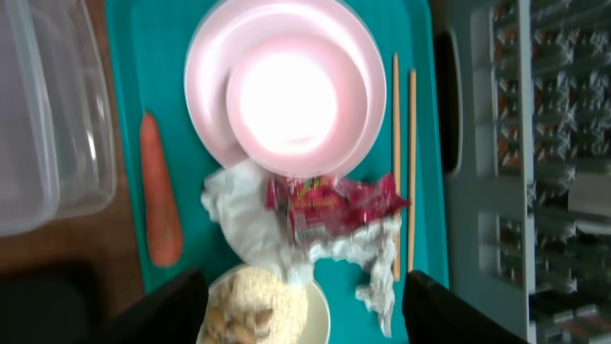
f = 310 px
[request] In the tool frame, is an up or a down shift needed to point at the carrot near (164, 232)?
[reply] Down
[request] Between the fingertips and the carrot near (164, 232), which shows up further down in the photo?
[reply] The fingertips
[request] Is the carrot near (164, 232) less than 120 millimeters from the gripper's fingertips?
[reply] No
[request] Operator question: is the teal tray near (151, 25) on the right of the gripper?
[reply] No
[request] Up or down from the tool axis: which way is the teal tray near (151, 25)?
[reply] Up
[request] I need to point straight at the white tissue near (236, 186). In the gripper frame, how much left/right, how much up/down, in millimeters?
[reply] 60 millimeters to the left, 55 millimeters down
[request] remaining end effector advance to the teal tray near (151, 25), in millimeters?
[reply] About 226 millimeters
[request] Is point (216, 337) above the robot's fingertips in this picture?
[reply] No
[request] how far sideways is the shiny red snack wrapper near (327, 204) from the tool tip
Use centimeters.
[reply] 2.0 centimeters to the right
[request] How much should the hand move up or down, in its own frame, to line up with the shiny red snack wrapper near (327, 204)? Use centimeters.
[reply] 7.9 centimeters down
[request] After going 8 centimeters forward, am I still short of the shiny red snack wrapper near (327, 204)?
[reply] Yes
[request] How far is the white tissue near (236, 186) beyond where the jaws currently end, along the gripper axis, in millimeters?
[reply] About 162 millimeters
